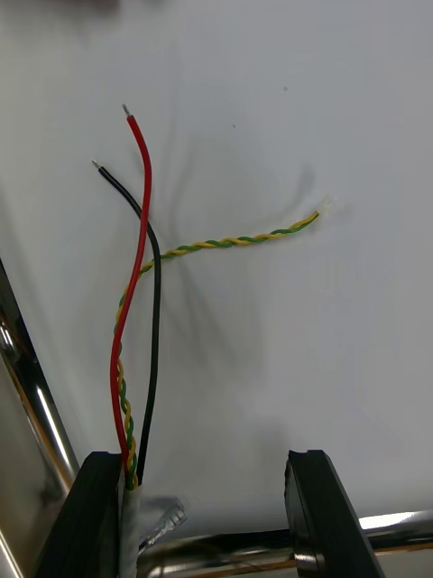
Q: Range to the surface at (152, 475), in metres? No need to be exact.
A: The surface at (152, 475) sits about 0.14m away.
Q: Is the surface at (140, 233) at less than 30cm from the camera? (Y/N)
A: Y
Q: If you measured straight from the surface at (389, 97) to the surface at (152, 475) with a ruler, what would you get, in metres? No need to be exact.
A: Somewhere around 0.15m.
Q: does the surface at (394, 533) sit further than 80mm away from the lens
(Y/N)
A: Y
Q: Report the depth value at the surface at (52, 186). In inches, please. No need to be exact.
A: Depth: 4in.
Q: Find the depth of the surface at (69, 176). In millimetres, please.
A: Looks like 108mm.
